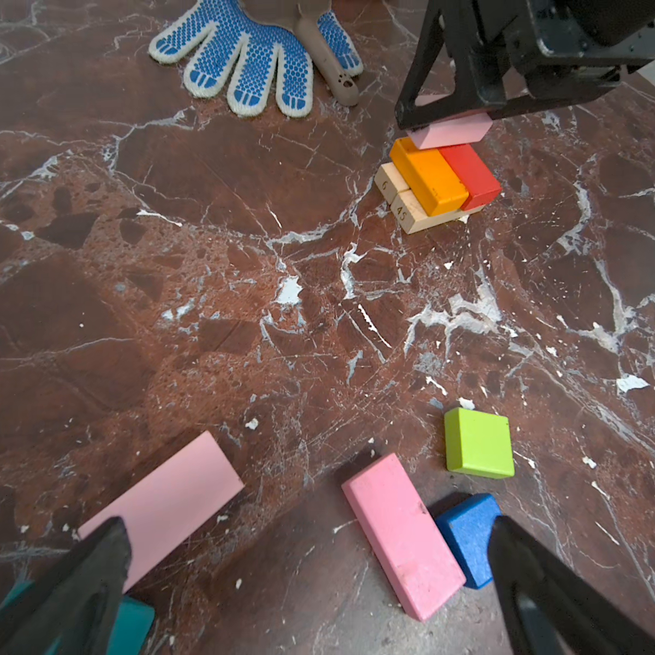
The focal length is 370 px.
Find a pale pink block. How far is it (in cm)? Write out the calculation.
Position in the image: (166, 498)
Edge pixels: (141, 480), (186, 538)
Apparent span = sqrt((186 - 141)**2 + (538 - 480)**2) = 73 px
Actual span ~ 3.0 cm
Depth = focal length * actual span / apparent span = 370 * 3.0 / 73 = 15.2 cm
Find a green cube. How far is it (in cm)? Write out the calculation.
Position in the image: (478, 442)
Edge pixels: (445, 444), (511, 442)
Apparent span = sqrt((511 - 445)**2 + (444 - 442)**2) = 66 px
Actual span ~ 3.5 cm
Depth = focal length * actual span / apparent span = 370 * 3.5 / 66 = 19.6 cm
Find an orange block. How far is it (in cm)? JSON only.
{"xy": [427, 176], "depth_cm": 25.0}
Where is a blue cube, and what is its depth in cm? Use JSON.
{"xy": [466, 533], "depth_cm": 17.7}
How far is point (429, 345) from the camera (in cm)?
23.2
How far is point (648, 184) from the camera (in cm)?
36.2
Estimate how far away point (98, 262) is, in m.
0.21
